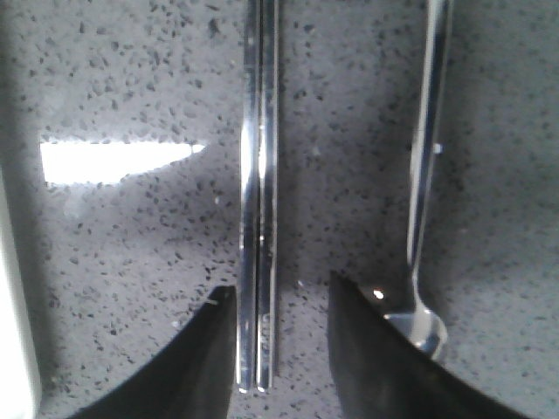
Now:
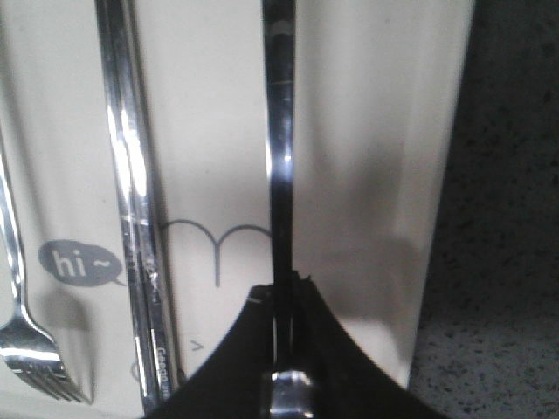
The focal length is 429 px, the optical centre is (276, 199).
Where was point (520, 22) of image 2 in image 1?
out of view
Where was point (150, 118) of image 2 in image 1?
out of view
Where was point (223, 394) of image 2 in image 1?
on the gripper
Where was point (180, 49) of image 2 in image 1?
out of view
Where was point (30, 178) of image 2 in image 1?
out of view
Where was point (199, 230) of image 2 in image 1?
out of view
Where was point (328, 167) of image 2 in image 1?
out of view
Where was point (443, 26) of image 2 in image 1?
out of view
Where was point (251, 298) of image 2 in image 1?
on the gripper
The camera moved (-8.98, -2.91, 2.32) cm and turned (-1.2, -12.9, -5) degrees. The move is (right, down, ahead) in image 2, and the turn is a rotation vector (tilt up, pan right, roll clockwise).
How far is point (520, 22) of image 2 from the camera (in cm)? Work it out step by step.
Same point in image 1: out of view, so can't triangulate
Depth by eye ≈ 10.4 cm
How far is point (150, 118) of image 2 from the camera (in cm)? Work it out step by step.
Same point in image 1: out of view, so can't triangulate
Depth by eye ≈ 13.0 cm
